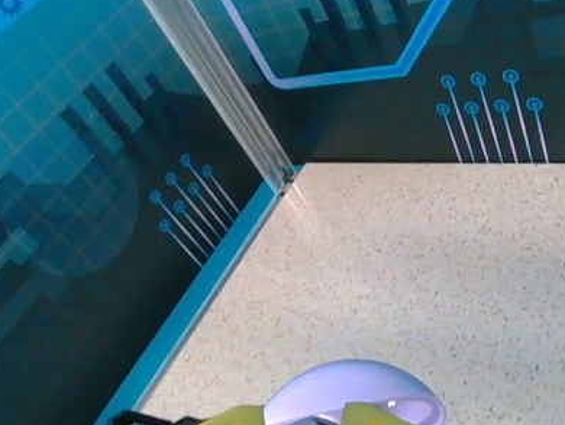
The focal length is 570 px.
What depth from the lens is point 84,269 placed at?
2.385ft

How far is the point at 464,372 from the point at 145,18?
59.7 cm

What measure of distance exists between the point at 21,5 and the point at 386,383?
0.68 m

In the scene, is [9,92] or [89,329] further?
[89,329]

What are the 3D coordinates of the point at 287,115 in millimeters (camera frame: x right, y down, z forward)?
(8, -146, 864)

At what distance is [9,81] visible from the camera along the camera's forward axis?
65.0cm

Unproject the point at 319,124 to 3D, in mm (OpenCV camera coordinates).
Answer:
(55, -130, 839)

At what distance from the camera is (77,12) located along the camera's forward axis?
0.70m

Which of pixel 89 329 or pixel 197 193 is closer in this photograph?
pixel 89 329

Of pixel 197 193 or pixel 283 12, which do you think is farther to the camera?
pixel 197 193

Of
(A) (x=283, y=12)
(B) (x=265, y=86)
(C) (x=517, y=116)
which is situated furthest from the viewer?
(B) (x=265, y=86)

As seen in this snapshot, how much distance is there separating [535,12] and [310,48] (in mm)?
284

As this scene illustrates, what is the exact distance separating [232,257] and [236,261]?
22mm

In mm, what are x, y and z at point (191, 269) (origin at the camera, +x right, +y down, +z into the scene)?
(-136, 85, 857)

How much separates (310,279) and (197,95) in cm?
32.8

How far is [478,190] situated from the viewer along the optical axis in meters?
0.69

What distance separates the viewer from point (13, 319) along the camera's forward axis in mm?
664

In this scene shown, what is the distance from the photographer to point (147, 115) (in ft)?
2.58

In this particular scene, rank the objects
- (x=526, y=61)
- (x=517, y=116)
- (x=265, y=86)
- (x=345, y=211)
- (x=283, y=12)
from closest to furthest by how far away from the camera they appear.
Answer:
1. (x=526, y=61)
2. (x=517, y=116)
3. (x=283, y=12)
4. (x=345, y=211)
5. (x=265, y=86)

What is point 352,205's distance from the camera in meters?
0.79

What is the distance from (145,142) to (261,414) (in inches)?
28.86

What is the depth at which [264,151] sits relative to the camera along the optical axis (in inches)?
36.37

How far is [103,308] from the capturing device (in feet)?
2.46
